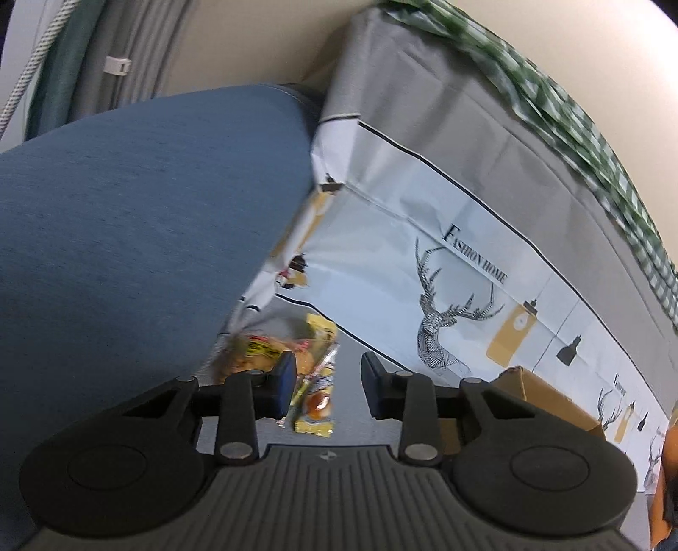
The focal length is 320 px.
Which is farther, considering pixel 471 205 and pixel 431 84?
pixel 471 205

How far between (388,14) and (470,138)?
0.718ft

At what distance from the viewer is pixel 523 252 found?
45.4 cm

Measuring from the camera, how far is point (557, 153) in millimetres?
386

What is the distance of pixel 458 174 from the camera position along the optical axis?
1.388 ft

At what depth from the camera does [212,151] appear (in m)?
0.20

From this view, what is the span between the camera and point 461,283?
481 millimetres

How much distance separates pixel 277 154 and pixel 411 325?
1.013 ft

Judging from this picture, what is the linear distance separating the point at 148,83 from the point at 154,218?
66.4 cm

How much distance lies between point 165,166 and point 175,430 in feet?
0.51

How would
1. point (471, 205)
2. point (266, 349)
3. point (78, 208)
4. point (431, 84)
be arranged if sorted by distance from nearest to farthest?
1. point (78, 208)
2. point (266, 349)
3. point (431, 84)
4. point (471, 205)

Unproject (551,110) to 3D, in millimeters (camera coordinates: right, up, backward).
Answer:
(350, 271, -350)

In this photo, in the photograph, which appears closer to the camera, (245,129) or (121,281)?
(121,281)

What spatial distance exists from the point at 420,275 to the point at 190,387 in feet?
1.42

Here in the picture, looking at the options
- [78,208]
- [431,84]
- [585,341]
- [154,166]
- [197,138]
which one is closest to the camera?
[78,208]

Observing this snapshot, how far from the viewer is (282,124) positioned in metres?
0.32

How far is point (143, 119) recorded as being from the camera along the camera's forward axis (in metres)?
0.17

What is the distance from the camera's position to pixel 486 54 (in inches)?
12.51

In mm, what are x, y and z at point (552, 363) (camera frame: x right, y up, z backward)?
(449, -163, -508)

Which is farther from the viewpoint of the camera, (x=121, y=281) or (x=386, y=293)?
(x=386, y=293)

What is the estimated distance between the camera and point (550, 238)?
1.447 ft

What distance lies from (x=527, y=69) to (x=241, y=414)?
555 millimetres

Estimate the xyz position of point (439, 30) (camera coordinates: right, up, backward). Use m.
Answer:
(0.150, 0.348, -0.312)
